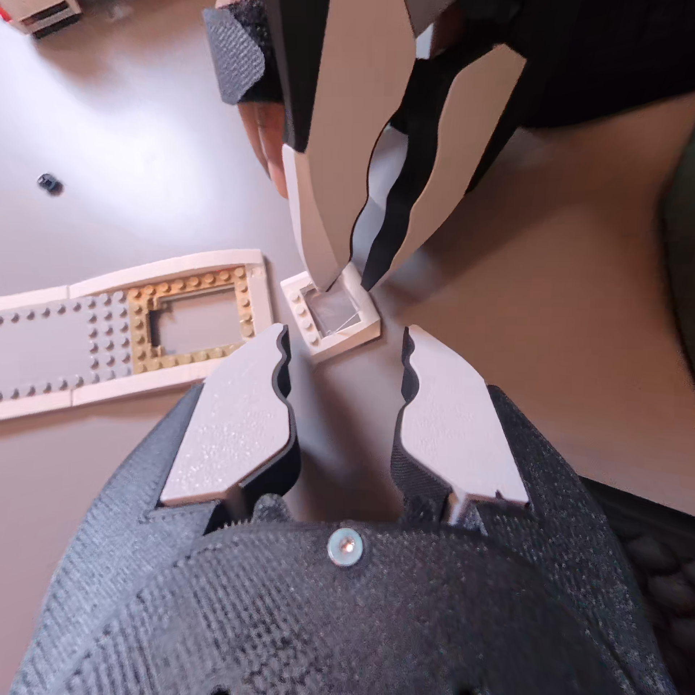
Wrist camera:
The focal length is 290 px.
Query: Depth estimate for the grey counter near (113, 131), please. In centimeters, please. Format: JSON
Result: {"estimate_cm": 17.7}
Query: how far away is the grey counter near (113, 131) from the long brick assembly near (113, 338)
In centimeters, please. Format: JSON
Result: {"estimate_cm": 13.1}
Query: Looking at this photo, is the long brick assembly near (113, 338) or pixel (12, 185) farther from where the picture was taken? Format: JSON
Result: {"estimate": "pixel (12, 185)"}
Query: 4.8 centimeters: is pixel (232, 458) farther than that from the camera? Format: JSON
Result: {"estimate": true}
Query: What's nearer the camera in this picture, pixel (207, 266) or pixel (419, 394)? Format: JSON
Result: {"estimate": "pixel (419, 394)"}
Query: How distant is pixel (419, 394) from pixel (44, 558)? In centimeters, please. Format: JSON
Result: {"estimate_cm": 19.4}
